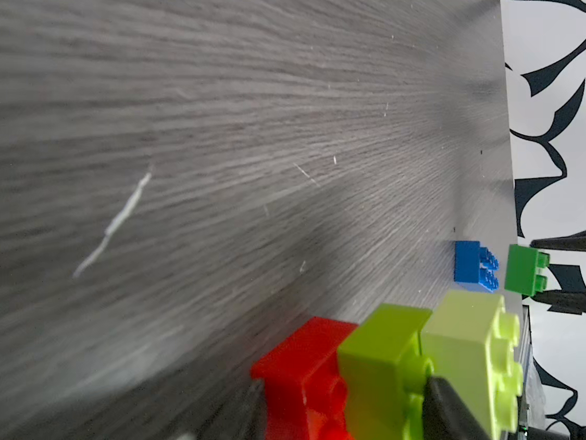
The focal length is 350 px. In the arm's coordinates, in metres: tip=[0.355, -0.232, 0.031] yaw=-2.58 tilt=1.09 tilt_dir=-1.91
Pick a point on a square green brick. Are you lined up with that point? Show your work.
Square green brick: pixel (386, 372)
Spot straight below the gripper: (330, 404)
Error right in the picture ≈ -0.001 m
Error up in the picture ≈ 0.011 m
Picture right, in the arm's axes = (cos(yaw), sin(yaw)) = (cos(-2.58), sin(-2.58)) = (-0.846, -0.533)
Picture up, in the arm's axes = (-sin(yaw), cos(yaw)) = (0.533, -0.846)
Move = error right × picture right + error up × picture up = -0.001 × (-0.846, -0.533) + 0.011 × (0.533, -0.846) = (0.007, -0.009) m
Goal = tip + move = (0.355, -0.232) + (0.007, -0.009) = (0.362, -0.241) m
Length of the move = √(0.007² + (-0.009)²) = 0.011 m
Lined up (within 0.02 m)? 0.011 < 0.02, so yes
